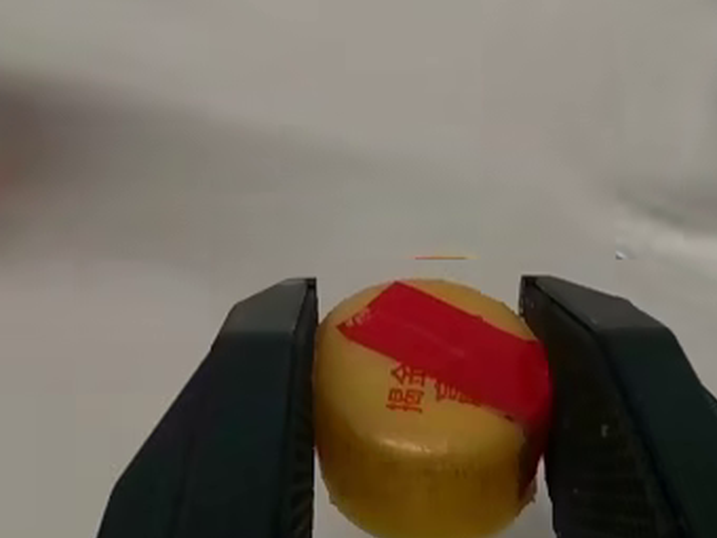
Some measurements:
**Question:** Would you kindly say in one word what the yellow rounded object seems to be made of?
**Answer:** Plastic

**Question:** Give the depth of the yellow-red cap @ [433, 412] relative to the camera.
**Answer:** approx. 8.2 cm

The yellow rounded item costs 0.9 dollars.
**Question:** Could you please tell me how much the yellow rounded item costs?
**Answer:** 0.9 dollars

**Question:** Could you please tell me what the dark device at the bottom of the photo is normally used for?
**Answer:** Gripping and holding objects

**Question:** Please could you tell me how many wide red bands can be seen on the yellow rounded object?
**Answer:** There is one wide red band.

